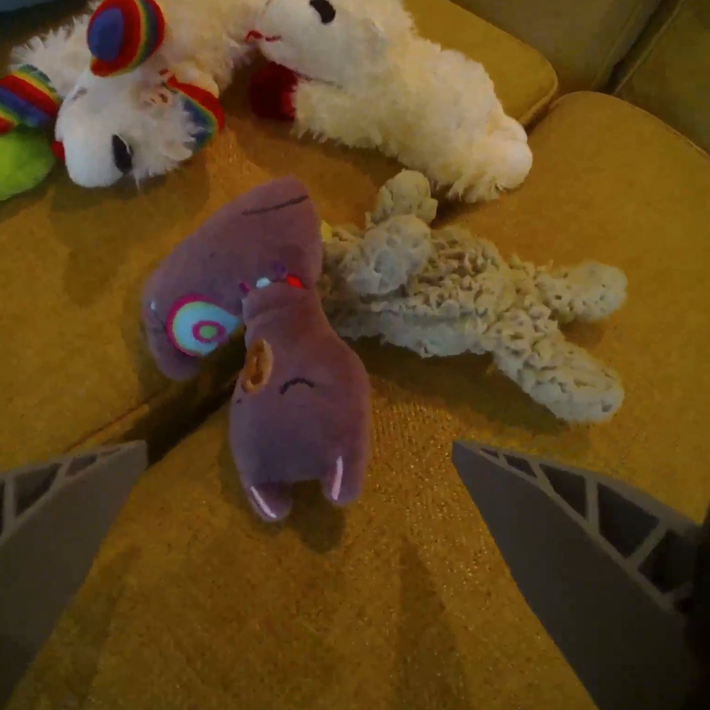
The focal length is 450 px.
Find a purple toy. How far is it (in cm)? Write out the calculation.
Pixel: (248, 270)
Edges: (213, 215), (295, 481)
Span in pixels = sqrt((295 - 213)**2 + (481 - 215)**2) = 278 px
True span ~ 8.7 cm
Distance from the camera = focal length * true span / span in pixels = 450 * 8.7 / 278 = 14.1 cm
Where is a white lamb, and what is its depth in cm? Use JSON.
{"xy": [360, 81], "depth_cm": 20.8}
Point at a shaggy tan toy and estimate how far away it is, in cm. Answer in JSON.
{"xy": [438, 292], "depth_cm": 14.9}
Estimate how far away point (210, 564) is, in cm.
13.4
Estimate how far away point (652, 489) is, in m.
0.15
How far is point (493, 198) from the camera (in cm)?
23.7
